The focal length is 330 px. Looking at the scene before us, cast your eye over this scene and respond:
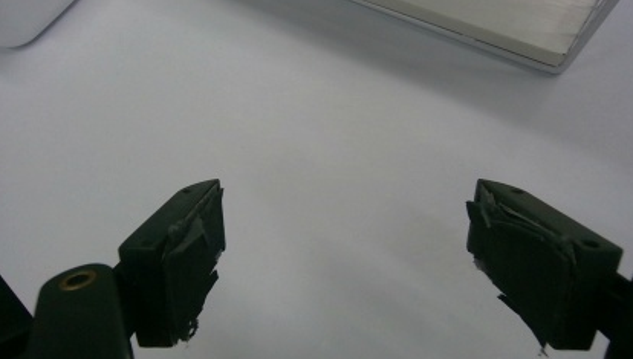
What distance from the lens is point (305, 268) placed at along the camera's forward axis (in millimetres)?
181

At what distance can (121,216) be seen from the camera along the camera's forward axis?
21.1 cm

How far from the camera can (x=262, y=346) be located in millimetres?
168

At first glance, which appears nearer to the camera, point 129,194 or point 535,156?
point 535,156

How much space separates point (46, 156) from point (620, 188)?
0.361 m

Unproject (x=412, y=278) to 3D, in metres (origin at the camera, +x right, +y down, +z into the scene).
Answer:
(0.049, 0.051, 0.170)

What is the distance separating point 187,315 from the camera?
7.3 centimetres

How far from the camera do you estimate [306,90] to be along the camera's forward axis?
229mm

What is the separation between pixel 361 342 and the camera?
0.162 m

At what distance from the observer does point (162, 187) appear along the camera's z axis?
21.5 cm

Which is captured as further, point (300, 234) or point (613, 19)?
point (613, 19)

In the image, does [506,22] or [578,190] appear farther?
[506,22]

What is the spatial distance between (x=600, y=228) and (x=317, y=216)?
0.475 feet

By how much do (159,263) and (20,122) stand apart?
0.284 metres

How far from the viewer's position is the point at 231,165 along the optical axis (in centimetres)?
21.4

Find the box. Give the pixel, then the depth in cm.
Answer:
[25, 17], 31.2 cm

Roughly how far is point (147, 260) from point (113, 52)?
280 millimetres

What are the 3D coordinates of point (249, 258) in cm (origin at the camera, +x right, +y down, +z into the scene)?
(-3.7, 4.5, 18.7)
